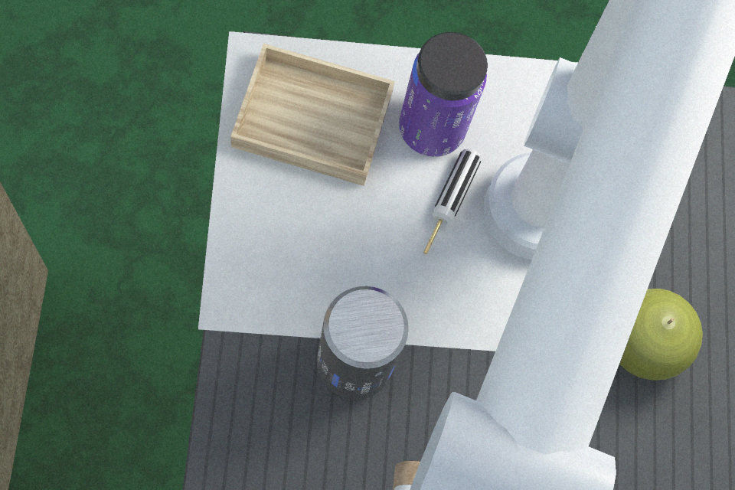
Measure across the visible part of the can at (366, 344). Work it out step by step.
Actual size ≈ 6.3 cm
Edge pixels: (321, 330), (399, 355)
Size in the image = √((399 - 321)² + (355 - 330)²) = 82 px
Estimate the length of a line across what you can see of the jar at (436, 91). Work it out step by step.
Actual size ≈ 6.1 cm
Edge pixels: (408, 82), (476, 105)
Size in the image = √((476 - 408)² + (105 - 82)²) = 72 px
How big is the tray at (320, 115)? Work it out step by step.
Actual size ≈ 12.7 cm
Edge pixels: (246, 94), (379, 133)
Size in the image = √((379 - 246)² + (133 - 94)²) = 139 px
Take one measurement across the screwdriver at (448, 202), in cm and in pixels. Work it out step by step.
Actual size ≈ 10.8 cm
Edge pixels: (424, 253), (474, 150)
Size in the image = √((474 - 424)² + (253 - 150)²) = 114 px
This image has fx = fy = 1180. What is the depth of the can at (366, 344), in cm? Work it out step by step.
Distance = focal length · actual size / size in the image = 1180 · 6.3 / 82 = 90.7 cm
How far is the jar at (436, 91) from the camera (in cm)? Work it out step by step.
Distance = focal length · actual size / size in the image = 1180 · 6.1 / 72 = 100.0 cm
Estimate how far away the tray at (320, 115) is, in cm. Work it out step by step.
Distance = focal length · actual size / size in the image = 1180 · 12.7 / 139 = 107.8 cm
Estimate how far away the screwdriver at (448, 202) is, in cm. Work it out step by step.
Distance = focal length · actual size / size in the image = 1180 · 10.8 / 114 = 111.8 cm
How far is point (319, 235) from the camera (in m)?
1.06
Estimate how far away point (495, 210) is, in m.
1.05
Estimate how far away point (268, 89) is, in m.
1.10
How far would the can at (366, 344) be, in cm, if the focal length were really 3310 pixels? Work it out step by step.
Distance = focal length · actual size / size in the image = 3310 · 6.3 / 82 = 254.3 cm
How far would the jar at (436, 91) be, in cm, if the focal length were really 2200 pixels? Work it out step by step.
Distance = focal length · actual size / size in the image = 2200 · 6.1 / 72 = 186.4 cm
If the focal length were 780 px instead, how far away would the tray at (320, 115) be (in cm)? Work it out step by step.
Distance = focal length · actual size / size in the image = 780 · 12.7 / 139 = 71.3 cm
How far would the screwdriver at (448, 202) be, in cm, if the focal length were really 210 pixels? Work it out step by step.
Distance = focal length · actual size / size in the image = 210 · 10.8 / 114 = 19.9 cm
